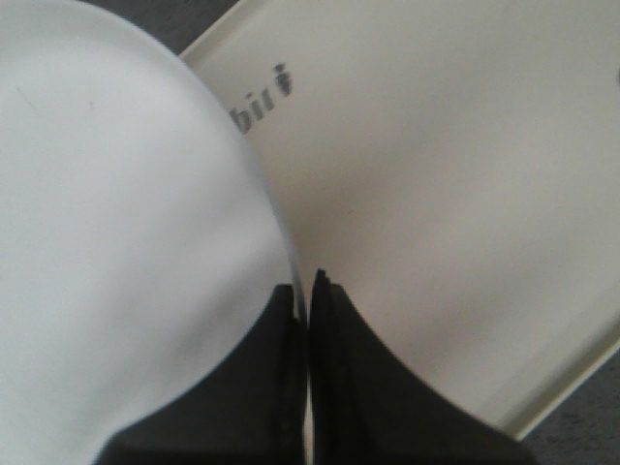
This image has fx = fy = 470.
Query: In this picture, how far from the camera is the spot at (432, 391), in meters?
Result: 0.073 meters
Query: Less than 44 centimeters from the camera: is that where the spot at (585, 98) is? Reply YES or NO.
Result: YES
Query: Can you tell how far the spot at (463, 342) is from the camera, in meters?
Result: 0.229 meters
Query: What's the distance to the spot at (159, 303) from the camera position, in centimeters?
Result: 17.7 centimeters
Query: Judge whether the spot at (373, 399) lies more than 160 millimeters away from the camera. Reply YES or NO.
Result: NO
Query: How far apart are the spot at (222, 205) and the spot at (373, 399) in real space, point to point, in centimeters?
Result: 11.4 centimeters
